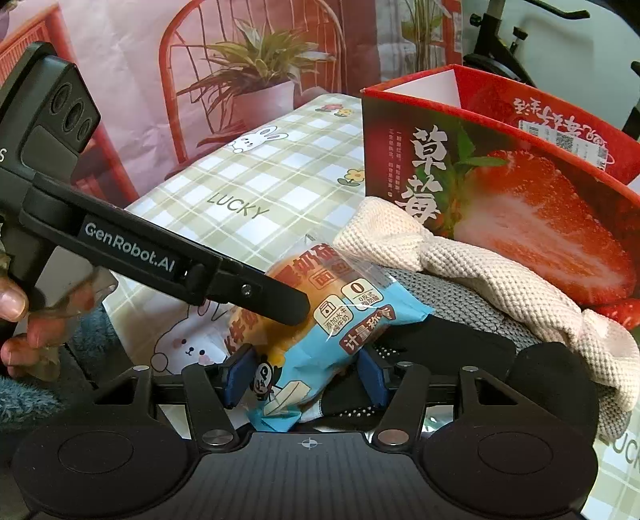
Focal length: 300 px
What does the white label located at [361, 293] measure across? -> ~15 millimeters.
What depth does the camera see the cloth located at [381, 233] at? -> ~219 millimeters.
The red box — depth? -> ~178 millimeters.
